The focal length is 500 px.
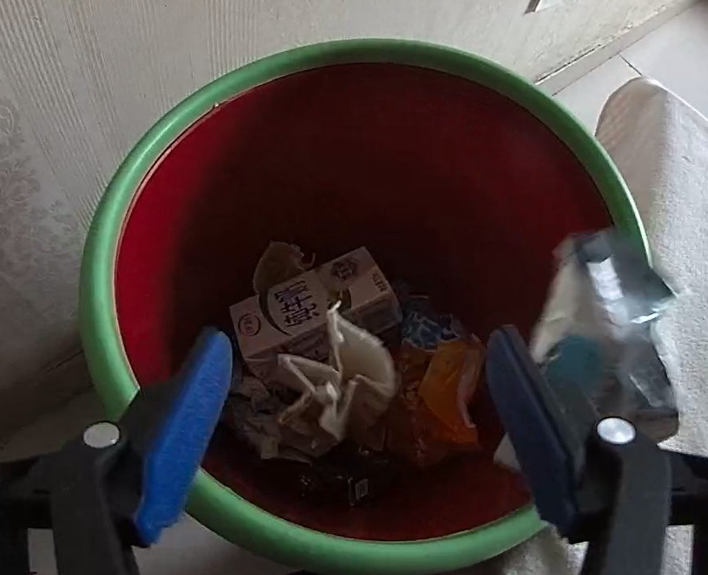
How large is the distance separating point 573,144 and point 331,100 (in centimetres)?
13.2

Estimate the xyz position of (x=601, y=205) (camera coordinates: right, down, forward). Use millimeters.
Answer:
(123, -37, 221)

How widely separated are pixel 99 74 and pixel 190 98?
102 mm

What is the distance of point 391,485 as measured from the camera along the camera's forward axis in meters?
0.322

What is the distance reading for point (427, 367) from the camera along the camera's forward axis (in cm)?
33.4

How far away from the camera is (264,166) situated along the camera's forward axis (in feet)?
0.918

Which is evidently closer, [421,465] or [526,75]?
[421,465]

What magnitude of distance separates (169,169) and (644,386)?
0.209 metres

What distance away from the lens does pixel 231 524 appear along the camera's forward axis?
0.133 meters

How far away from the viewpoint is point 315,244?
370 millimetres

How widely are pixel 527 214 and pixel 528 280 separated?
0.140ft

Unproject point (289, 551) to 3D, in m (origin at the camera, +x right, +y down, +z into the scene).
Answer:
(-0.019, 0.081, 0.134)

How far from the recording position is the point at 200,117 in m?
0.216

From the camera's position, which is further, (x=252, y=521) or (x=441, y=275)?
(x=441, y=275)

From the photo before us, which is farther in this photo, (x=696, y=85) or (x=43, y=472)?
(x=696, y=85)

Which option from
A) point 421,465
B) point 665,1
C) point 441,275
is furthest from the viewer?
point 665,1

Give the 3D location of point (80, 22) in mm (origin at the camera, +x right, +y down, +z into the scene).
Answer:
(-155, -141, 215)

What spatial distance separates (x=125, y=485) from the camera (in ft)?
0.237

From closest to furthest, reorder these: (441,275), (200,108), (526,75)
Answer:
(200,108) → (441,275) → (526,75)

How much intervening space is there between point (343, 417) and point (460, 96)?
21.2 cm

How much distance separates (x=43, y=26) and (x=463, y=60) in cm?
23.1

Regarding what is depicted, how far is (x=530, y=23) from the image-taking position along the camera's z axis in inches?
23.92

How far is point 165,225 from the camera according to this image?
0.755ft
